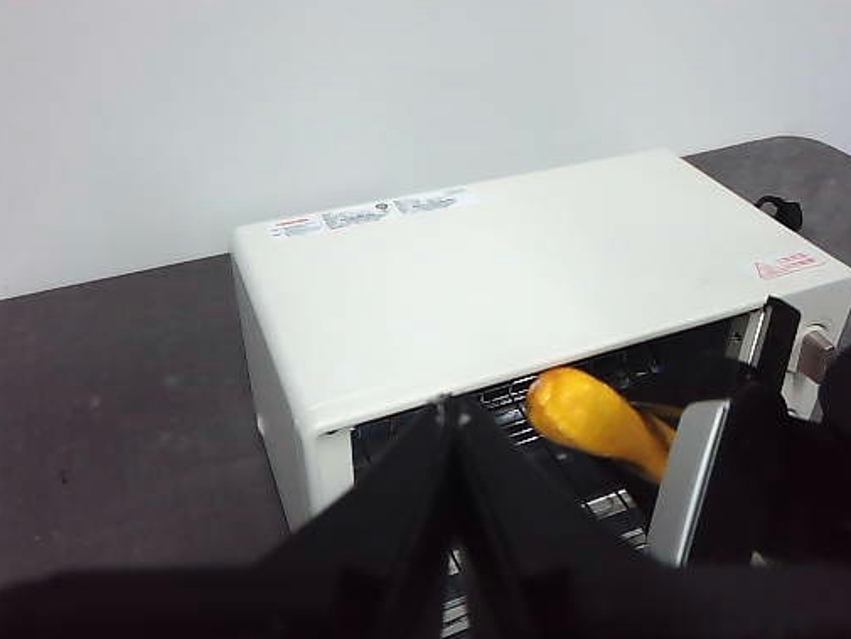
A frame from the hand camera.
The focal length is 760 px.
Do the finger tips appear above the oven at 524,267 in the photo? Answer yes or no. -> No
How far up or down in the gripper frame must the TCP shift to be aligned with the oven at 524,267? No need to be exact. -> 10 cm down
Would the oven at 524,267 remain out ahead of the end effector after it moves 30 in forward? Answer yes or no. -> No
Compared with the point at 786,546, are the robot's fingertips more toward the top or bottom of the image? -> Top
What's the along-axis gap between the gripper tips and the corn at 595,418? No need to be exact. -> About 20 cm
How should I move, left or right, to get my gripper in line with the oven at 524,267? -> Right
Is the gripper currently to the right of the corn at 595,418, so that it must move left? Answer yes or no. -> No
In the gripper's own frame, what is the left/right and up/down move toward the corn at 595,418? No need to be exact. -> 6 cm right, 12 cm down
